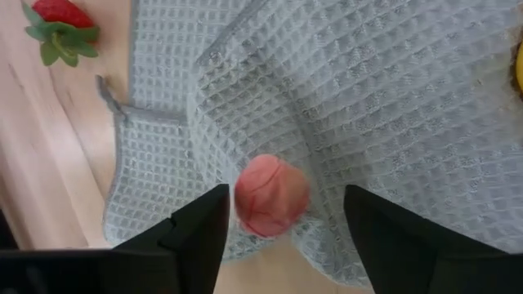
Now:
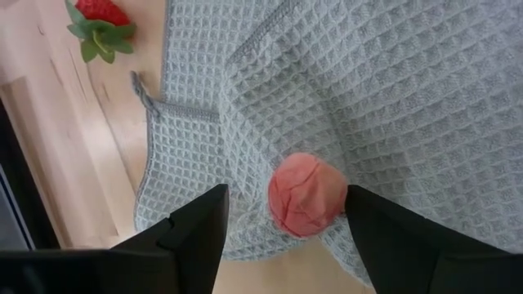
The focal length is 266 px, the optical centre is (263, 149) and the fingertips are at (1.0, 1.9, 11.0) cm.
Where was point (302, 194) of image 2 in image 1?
[265, 195]
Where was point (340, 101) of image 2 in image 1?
[305, 103]
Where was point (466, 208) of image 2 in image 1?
[423, 202]
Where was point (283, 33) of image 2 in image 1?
[248, 37]
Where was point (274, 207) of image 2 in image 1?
[240, 209]
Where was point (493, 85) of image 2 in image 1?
[441, 86]
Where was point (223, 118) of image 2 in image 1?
[191, 121]
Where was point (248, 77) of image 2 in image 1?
[214, 80]
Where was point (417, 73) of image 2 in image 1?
[374, 75]
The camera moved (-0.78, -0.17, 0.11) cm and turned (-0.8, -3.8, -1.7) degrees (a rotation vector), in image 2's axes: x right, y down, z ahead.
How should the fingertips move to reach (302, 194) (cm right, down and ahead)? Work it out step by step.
Same point in image 1: (265, 195)
Lens distortion: small
Corrected for the turn = (265, 195) rotated by (0.8, 3.8, 1.7) degrees = (281, 192)
Disparity in x = 281 - 302 = -21 px
Pixels from centre = 281 - 263 = 18 px
Depth = (focal length * move right - pixels from centre * move ahead) / disparity = (266 * (-0.78) - 18 * 0.11) / (-21) = (-207.48 - 1.98) / (-21) = -209.46 / (-21) = 10.0 cm
Right of the camera = (x - centre x) * depth / focal length = (302 - 263) * 10.0 / 266 = 1.5 cm
Down from the camera = (y - centre y) * depth / focal length = (194 - 149) * 10.0 / 266 = 1.7 cm
From the fingertips = (right, down, depth) - fingertips = (1.5, 1.7, 10.0) - (1.0, 1.9, 11.0) = (0.5, -0.2, -1.0) cm
Would closing now pinch that exact spot? yes
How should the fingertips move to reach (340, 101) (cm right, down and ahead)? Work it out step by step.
Same point in image 1: (305, 103)
Lens distortion: small
Corrected for the turn = (305, 103) rotated by (0.8, 3.8, 1.7) degrees = (325, 100)
Disparity in x = 325 - 340 = -15 px
Pixels from centre = 325 - 263 = 62 px
Depth = (focal length * move right - pixels from centre * move ahead) / disparity = (266 * (-0.78) - 62 * 0.11) / (-15) = (-207.48 - 6.82) / (-15) = -214.3 / (-15) = 14.3 cm
Right of the camera = (x - centre x) * depth / focal length = (340 - 263) * 14.3 / 266 = 4.1 cm
Down from the camera = (y - centre y) * depth / focal length = (101 - 149) * 14.3 / 266 = -2.6 cm
From the fingertips = (right, down, depth) - fingertips = (4.1, -2.6, 14.3) - (1.0, 1.9, 11.0) = (3.1, -4.5, 3.3) cm
Would closing now pinch that exact spot? no
